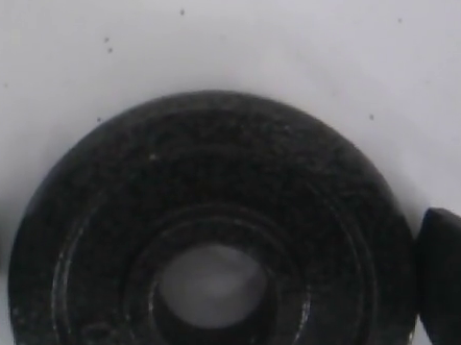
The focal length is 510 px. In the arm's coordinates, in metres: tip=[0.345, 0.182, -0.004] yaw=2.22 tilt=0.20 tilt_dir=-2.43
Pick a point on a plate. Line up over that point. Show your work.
Plate: at (212, 149)
Spot straight below the gripper: (207, 243)
Offset right in the image ≈ 0.000 m
Offset up in the image ≈ 0.025 m
Image right, in the arm's axes = (cos(yaw), sin(yaw)) = (cos(2.22), sin(2.22)) = (-0.605, 0.797)
Image up, in the arm's axes = (-sin(yaw), cos(yaw)) = (-0.797, -0.605)
Move = offset right × image right + offset up × image up = 0.000 × (-0.605, 0.797) + 0.025 × (-0.797, -0.605) = (-0.020, -0.015) m
New position = tip + move = (0.345, 0.182) + (-0.020, -0.015) = (0.325, 0.167) m
Distance to move = √((-0.020)² + (-0.015)²) = 0.025 m
Lined up already (within 0.02 m)? 0.025 ≥ 0.02, so no
